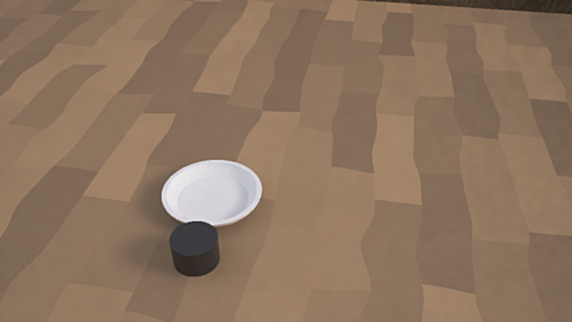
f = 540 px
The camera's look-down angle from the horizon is 38°.
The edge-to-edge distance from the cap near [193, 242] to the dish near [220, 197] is 0.004 metres.
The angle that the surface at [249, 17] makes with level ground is 0°.
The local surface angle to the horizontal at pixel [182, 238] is 0°.
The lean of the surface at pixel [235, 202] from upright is 90°.
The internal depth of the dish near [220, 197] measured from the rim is 0.007 metres.
